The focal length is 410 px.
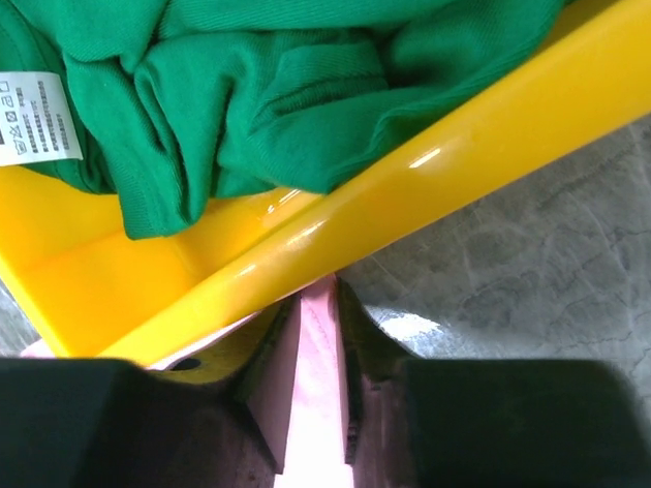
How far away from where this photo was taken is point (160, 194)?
5.73 inches

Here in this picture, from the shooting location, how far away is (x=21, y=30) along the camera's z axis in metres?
0.15

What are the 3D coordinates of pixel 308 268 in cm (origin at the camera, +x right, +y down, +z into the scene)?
(-0.3, 0.4, 7.4)

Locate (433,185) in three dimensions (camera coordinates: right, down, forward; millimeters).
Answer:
(15, -8, 57)

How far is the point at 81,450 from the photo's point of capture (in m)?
0.03

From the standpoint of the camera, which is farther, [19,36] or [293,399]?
[293,399]

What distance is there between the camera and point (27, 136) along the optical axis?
14.2cm

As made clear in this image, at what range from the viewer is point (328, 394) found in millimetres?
178

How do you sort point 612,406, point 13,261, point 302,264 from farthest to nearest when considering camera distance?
1. point 13,261
2. point 302,264
3. point 612,406

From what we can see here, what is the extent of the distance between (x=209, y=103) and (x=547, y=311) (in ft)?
0.37

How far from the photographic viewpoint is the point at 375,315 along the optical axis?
150 mm

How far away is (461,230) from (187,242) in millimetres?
118

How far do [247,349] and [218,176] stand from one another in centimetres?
7.0

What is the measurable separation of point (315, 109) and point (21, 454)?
6.6cm

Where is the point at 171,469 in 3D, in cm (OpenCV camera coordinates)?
(-1.7, 2.5, 4.5)

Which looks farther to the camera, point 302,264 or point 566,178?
point 566,178

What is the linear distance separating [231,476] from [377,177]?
5.5 cm

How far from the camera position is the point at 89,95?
0.422 feet

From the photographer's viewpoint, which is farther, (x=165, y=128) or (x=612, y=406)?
(x=165, y=128)

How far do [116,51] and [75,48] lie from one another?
0.047 ft

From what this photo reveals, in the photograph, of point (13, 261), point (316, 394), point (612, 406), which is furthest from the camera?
point (316, 394)

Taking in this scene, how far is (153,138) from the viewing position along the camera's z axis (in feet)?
0.41

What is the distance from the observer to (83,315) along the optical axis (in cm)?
15.0
